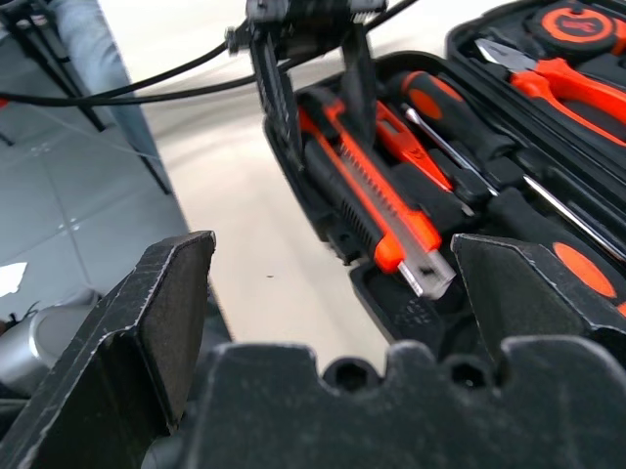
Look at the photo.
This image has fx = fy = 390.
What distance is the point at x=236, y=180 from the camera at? 10.4 in
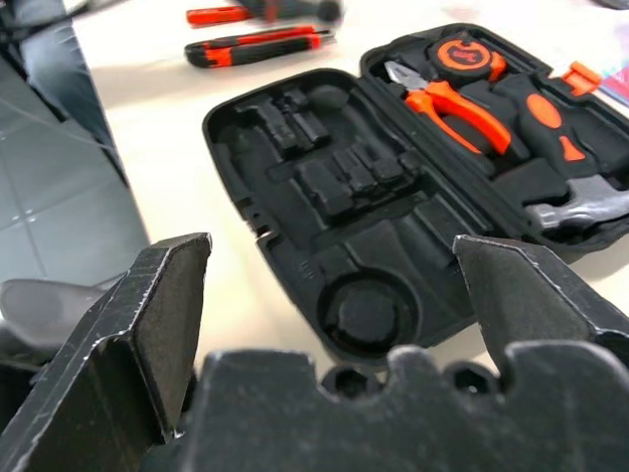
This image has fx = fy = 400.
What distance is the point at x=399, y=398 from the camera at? 1.8 in
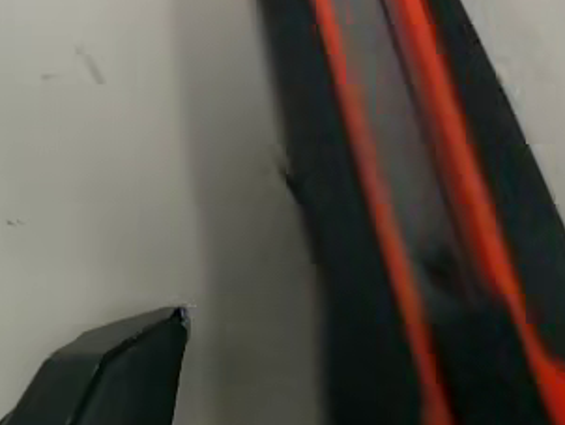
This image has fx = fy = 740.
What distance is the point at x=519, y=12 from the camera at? 4.8 in
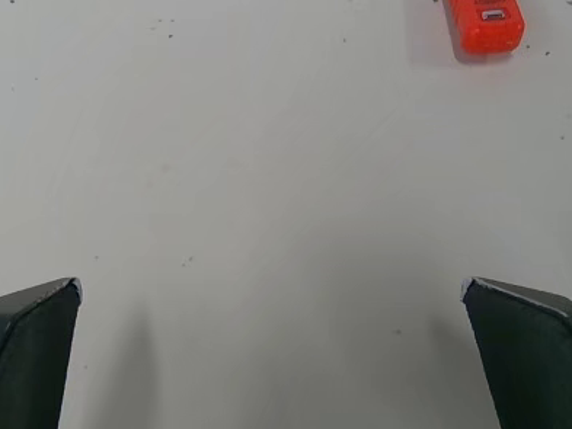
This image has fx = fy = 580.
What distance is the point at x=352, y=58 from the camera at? 6.9 in
